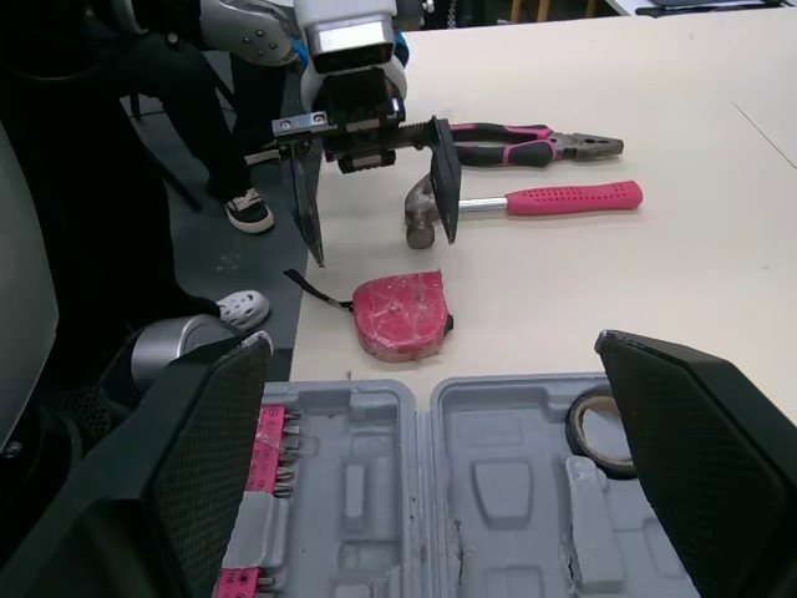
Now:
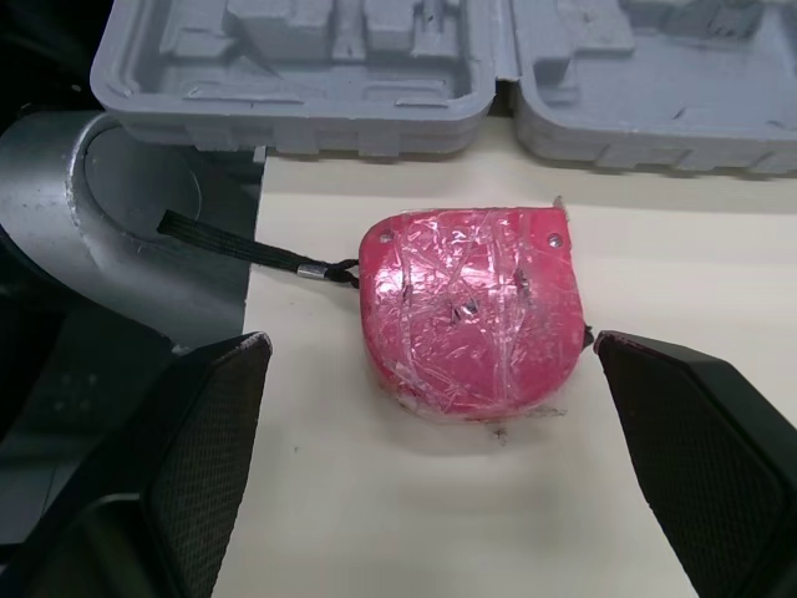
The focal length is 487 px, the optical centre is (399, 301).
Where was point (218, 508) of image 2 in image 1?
on the gripper
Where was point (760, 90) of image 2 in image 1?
out of view
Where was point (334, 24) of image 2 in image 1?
out of view
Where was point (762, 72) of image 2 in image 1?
out of view
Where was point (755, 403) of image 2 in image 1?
on the gripper
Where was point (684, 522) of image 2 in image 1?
on the gripper
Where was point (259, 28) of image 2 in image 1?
out of view
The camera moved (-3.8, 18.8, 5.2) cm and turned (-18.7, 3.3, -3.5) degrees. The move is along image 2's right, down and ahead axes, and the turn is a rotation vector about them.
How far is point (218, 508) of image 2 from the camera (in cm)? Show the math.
Same point in image 1: it moves with the camera, so can't triangulate
Estimated depth ≈ 7.3 cm
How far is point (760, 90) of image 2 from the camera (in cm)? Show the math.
Same point in image 1: out of view, so can't triangulate
Estimated depth ≈ 15.9 cm
